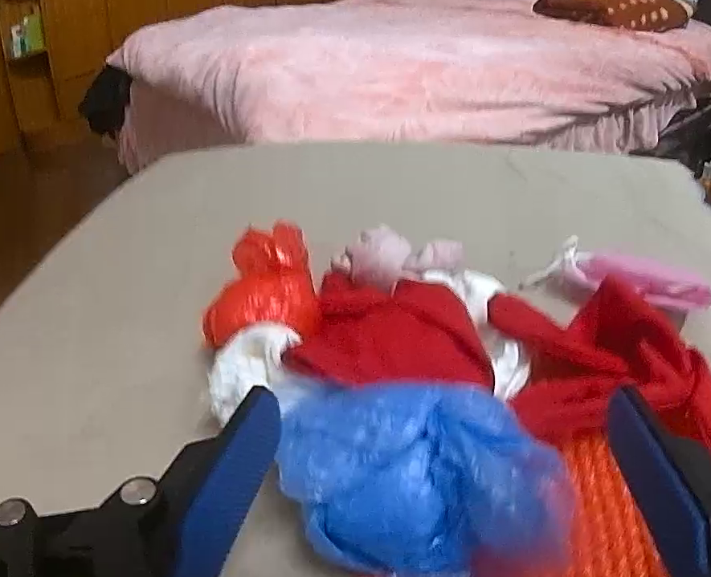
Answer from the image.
> Distance of the red plastic bag seen at (264, 287) from the lens? (in millimetres) No need to be exact.
The distance between the lens and the red plastic bag seen at (264, 287) is 234 millimetres.
> Which sits closer to the camera, the point at (496, 249) or the beige cloth-covered worktop seen at (64, 383), in this frame?
In the comparison between the point at (496, 249) and the beige cloth-covered worktop seen at (64, 383), the closer to the camera is the beige cloth-covered worktop seen at (64, 383).
> How much further from the camera does the point at (38, 228) appear to be than the point at (635, 206)? (in millimetres) No need to be exact.
Compared with the point at (635, 206), the point at (38, 228) is farther from the lens by 1339 millimetres.
> Let me know the depth of the crumpled blue plastic bag seen at (417, 487). (in millimetres) No need to be exact.
The camera sees the crumpled blue plastic bag seen at (417, 487) at a depth of 135 millimetres.
> how far apart the crumpled blue plastic bag seen at (417, 487) and the red plastic bag seen at (264, 287)
(in millimetres) No need to be exact.
As the crow flies, the crumpled blue plastic bag seen at (417, 487) to the red plastic bag seen at (264, 287) is 129 millimetres.
> Checking: how far is the beige cloth-covered worktop seen at (64, 383) from the point at (38, 228)? (in millimetres) No need to be exact.
The segment joining the beige cloth-covered worktop seen at (64, 383) and the point at (38, 228) has a length of 1839 millimetres.
> which one is more distant the point at (295, 8) or the point at (449, 339)
Ranking the point at (295, 8) and the point at (449, 339) by depth, the farther comes out as the point at (295, 8).
